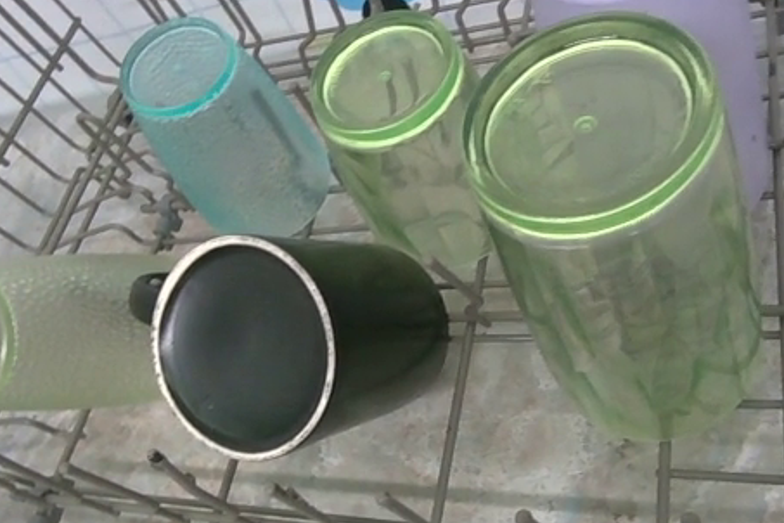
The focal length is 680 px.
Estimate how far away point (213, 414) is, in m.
0.243
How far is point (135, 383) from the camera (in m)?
0.314
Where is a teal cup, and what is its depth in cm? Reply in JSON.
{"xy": [222, 122], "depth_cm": 29.7}
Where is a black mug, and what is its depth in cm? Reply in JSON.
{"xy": [291, 347], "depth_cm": 23.1}
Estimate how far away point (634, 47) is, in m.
0.162
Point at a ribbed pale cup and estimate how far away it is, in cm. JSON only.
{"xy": [21, 329], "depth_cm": 25.9}
